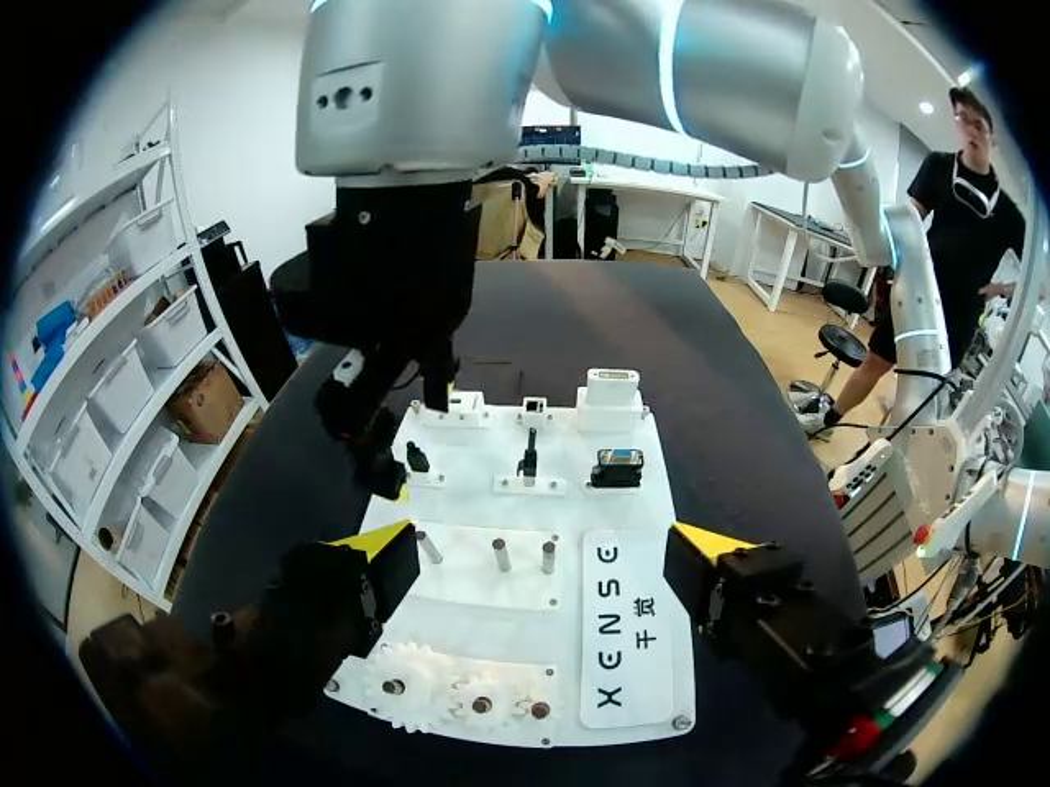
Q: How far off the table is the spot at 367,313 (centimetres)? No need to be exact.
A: 19 cm
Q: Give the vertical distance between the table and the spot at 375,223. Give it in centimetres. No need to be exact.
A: 23 cm
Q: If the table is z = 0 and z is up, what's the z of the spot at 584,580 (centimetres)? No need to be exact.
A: 0 cm
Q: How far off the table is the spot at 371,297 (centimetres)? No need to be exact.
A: 19 cm
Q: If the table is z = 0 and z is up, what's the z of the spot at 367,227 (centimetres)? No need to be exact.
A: 22 cm
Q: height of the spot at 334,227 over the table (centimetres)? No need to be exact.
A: 23 cm
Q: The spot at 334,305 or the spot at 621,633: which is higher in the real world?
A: the spot at 334,305
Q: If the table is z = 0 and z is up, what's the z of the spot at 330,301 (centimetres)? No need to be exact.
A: 19 cm
